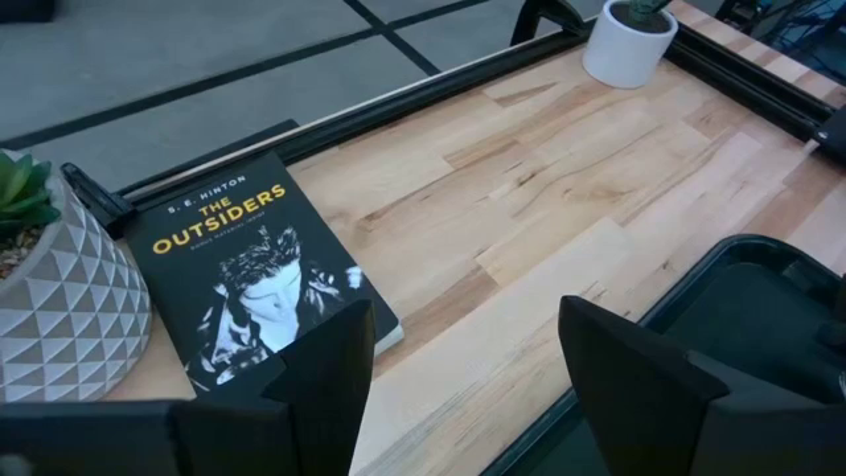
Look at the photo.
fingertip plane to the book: 8.6 inches
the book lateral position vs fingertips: left by 6.0 inches
